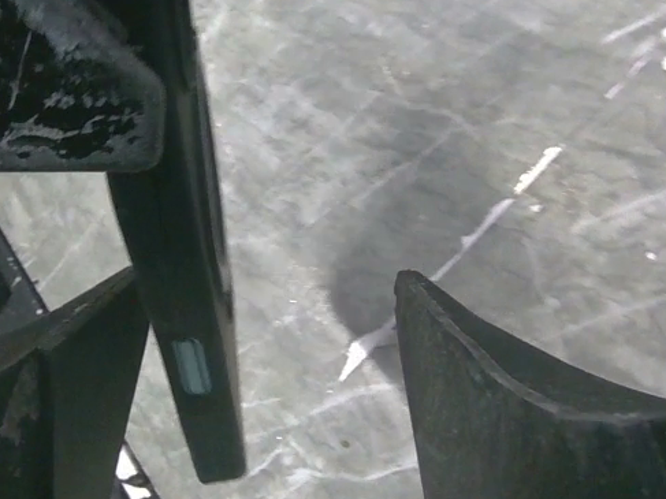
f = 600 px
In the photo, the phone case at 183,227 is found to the left of the gripper.
